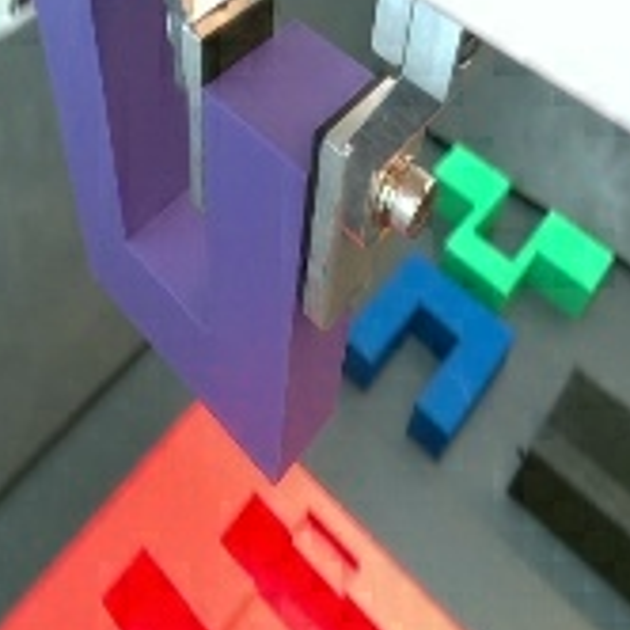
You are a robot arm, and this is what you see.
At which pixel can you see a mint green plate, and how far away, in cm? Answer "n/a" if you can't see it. n/a
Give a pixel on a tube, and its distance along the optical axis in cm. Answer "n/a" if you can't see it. n/a
I need to know which of pixel <537, 206> and the blue block at <430, 339> is farther from the camera. Answer in a sentence. Answer "n/a" if you can't see it. Seen from the camera, of pixel <537, 206> and the blue block at <430, 339> the further one is pixel <537, 206>.
